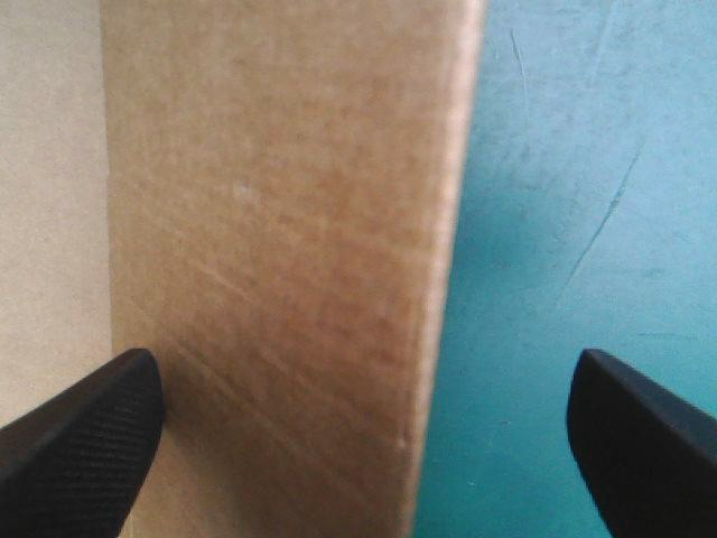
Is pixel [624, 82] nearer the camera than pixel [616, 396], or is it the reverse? Pixel [616, 396] is the nearer one.
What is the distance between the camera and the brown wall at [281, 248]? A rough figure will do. 9 centimetres.
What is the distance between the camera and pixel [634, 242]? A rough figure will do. That's 17 centimetres.
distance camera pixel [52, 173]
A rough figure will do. I'd say 18 centimetres.
